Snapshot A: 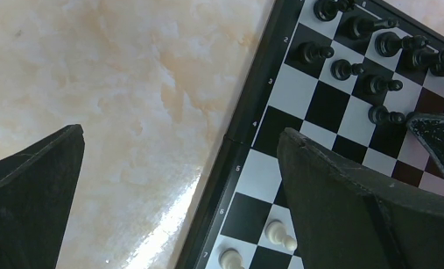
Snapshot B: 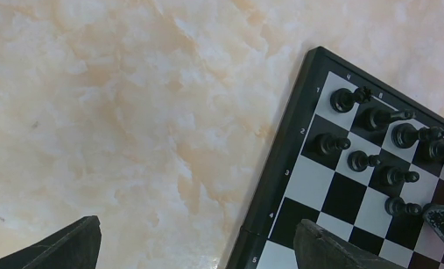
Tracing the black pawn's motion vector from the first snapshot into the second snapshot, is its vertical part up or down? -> down
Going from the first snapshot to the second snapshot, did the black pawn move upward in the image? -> no
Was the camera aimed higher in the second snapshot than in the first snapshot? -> yes
